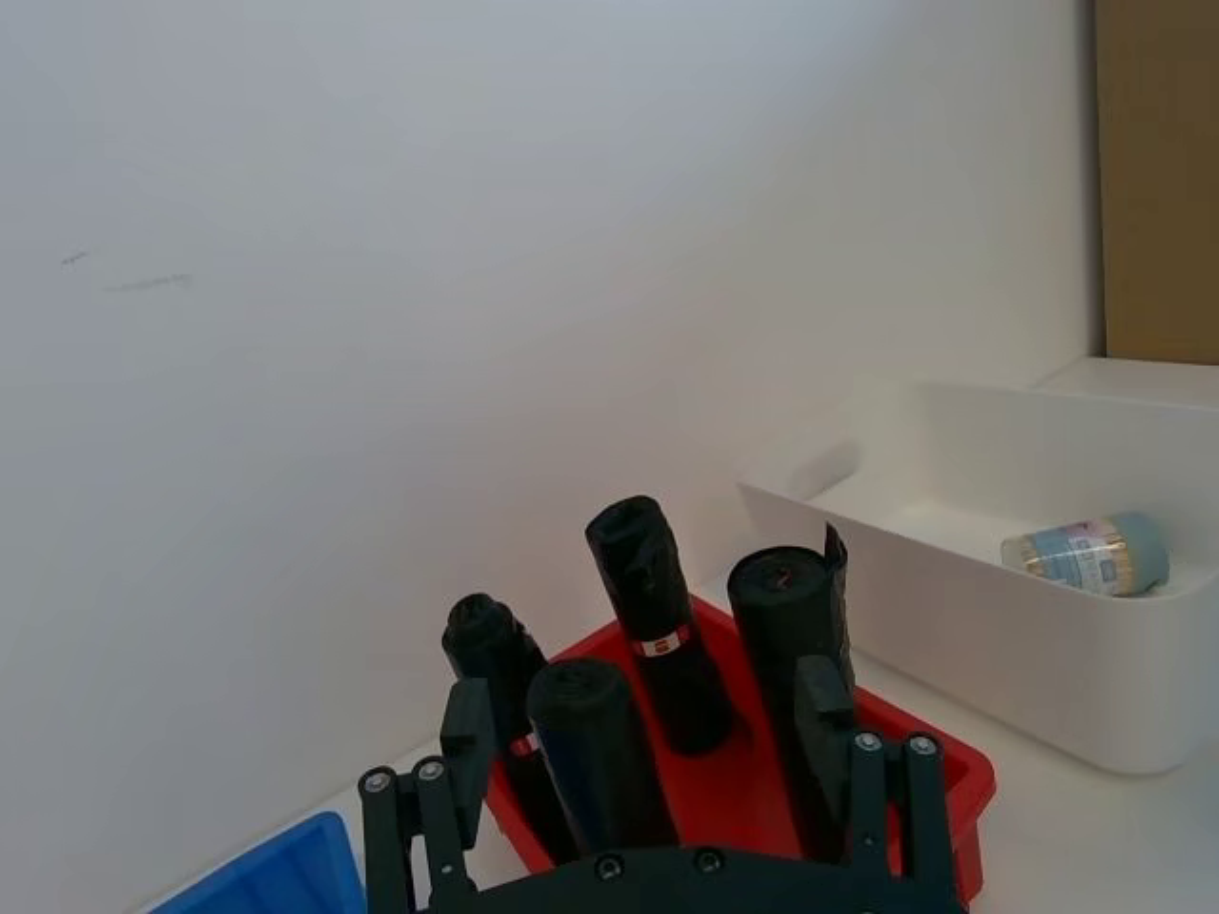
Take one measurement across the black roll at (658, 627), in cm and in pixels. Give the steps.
Actual size ≈ 3.7 cm
Edge pixels: (629, 639), (691, 615)
Size in pixels = sqrt((691 - 629)^2 + (639 - 615)^2) = 66 px
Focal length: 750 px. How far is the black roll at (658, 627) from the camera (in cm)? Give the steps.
Distance = focal length * actual size / size in pixels = 750 * 3.7 / 66 = 42.0 cm
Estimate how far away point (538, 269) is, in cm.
52.1
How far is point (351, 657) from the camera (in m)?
0.507
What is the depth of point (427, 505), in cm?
51.3
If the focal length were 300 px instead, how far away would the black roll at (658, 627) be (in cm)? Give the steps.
Distance = focal length * actual size / size in pixels = 300 * 3.7 / 66 = 16.8 cm
